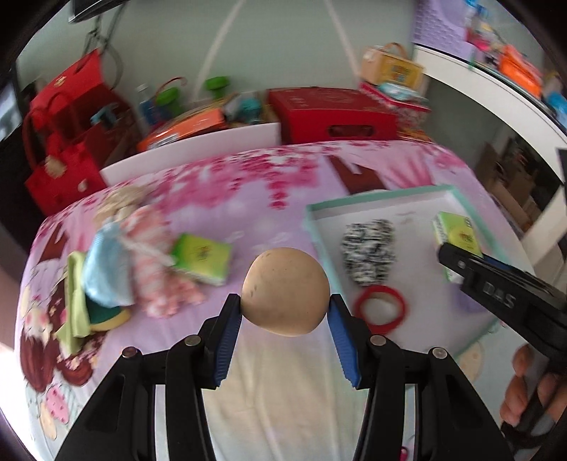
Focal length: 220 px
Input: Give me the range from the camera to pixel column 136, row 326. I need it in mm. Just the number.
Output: 192
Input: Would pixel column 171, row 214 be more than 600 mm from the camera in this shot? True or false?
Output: false
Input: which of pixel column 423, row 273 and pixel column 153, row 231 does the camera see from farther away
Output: pixel column 423, row 273
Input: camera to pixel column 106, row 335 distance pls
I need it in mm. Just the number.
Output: 179
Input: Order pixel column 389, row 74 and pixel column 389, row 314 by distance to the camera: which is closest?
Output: pixel column 389, row 314
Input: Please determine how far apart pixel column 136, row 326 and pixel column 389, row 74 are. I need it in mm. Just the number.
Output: 882
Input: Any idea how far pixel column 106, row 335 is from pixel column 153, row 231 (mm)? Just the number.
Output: 147
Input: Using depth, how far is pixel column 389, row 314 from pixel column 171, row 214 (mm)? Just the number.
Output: 316
